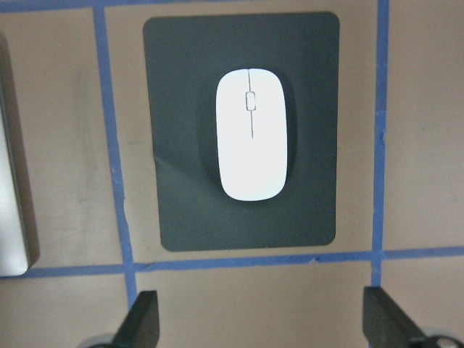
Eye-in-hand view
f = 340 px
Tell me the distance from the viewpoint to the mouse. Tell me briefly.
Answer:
The depth at the mouse is 28.6cm.
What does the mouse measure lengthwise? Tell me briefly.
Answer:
Judging from the image, the mouse is about 11.4cm long.
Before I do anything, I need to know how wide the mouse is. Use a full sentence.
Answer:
Side to side, the width of the mouse is about 6.0cm.
